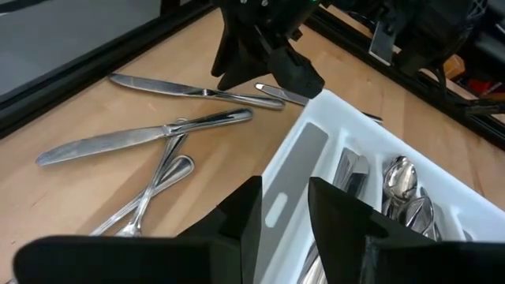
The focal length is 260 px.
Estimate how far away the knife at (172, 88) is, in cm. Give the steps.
Actual span ≈ 21.4 cm
Edges: (110, 79), (284, 106)
Apparent span = sqrt((284 - 110)^2 + (106 - 79)^2) = 176 px
Distance = focal length * actual span / apparent span = 260 * 21.4 / 176 = 31.6 cm
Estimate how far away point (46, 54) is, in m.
1.280
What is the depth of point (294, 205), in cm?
27.0
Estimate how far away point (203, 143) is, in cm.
27.7
